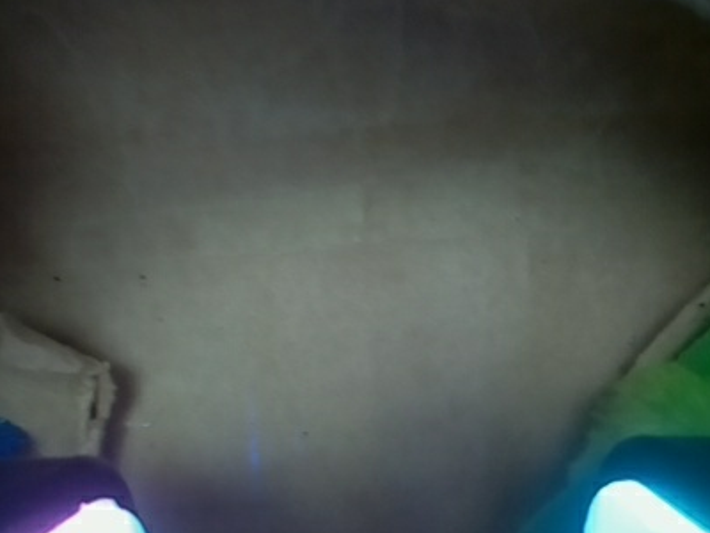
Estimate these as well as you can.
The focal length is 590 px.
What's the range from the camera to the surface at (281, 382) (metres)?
0.111 metres.
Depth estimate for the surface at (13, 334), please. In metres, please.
0.108 metres.
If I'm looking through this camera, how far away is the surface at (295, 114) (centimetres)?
10.3 centimetres.
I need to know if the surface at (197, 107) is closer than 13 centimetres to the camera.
Yes.
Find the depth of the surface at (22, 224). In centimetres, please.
10.9 centimetres.
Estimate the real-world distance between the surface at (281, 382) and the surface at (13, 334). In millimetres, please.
52 millimetres.
